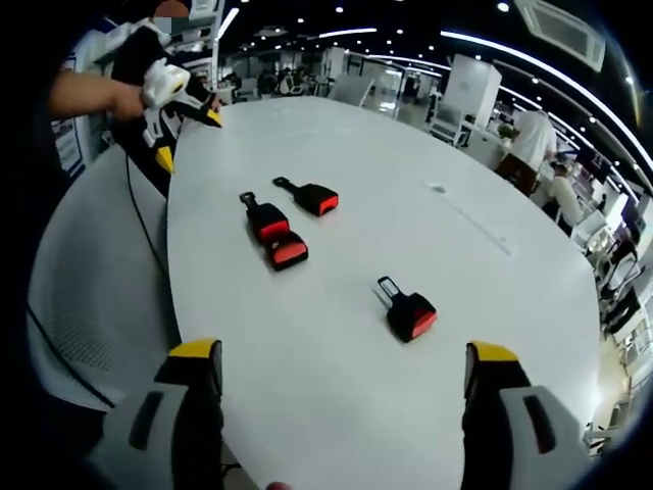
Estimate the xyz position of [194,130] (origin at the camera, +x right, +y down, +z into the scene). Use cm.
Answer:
(-66.2, -57.2, 75.3)

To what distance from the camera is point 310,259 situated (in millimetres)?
292

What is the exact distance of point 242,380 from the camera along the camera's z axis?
0.568ft

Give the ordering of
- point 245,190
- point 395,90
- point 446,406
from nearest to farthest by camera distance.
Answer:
point 446,406 → point 245,190 → point 395,90

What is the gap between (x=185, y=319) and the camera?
205mm

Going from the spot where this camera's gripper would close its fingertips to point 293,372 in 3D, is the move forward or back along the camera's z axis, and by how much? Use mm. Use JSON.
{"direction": "forward", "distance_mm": 63}

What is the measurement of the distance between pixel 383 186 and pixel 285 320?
0.360 m

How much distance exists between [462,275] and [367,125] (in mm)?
866

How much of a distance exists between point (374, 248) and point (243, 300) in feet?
0.653

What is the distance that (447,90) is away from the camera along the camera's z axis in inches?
134.02

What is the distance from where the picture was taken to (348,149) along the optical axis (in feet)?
1.983

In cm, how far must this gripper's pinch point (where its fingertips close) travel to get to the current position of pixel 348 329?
10.7

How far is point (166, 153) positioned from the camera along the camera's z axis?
0.258m

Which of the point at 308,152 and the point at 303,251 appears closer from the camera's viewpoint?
the point at 303,251

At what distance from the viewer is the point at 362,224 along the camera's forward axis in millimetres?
357

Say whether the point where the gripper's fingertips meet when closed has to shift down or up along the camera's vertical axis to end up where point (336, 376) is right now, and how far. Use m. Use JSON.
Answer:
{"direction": "down", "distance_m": 0.064}

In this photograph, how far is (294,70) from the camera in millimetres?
4112

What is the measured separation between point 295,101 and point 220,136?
0.943 meters

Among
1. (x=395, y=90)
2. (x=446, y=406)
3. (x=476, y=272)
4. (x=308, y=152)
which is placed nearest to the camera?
(x=446, y=406)

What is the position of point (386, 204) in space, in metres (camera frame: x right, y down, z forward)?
(0.104, -0.089, 0.409)

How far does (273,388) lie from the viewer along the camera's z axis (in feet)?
0.569

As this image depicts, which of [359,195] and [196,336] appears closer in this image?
[196,336]

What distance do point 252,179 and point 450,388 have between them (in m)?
0.504

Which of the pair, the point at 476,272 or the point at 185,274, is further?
the point at 476,272

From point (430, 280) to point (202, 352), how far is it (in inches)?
11.39

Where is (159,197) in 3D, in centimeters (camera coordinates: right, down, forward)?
(-37.8, -11.4, 34.8)

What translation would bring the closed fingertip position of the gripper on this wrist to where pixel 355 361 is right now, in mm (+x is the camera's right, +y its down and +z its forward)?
(19, 55, 77)
